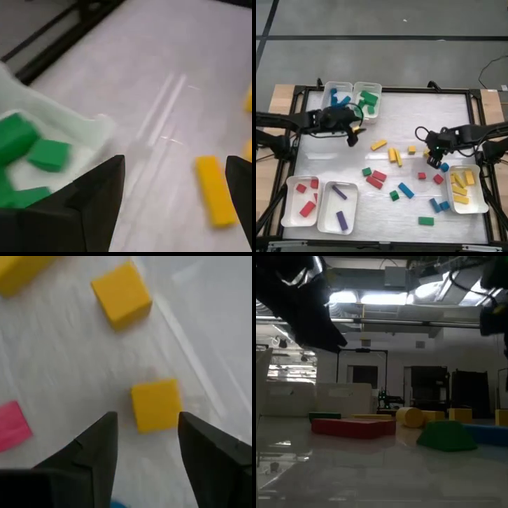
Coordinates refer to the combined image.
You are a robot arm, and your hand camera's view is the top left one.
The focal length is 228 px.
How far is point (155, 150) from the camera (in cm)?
28.5
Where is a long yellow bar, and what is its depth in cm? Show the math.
Pixel: (215, 189)
Edge pixels: (205, 156), (225, 228)
Size in the image = √((225 − 205)² + (228 − 156)²) = 75 px
True size ≈ 7.7 cm
Depth = focal length × true size ÷ size in the image = 228 × 7.7 ÷ 75 = 23.4 cm
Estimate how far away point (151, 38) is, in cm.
42.8
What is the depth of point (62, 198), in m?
0.067
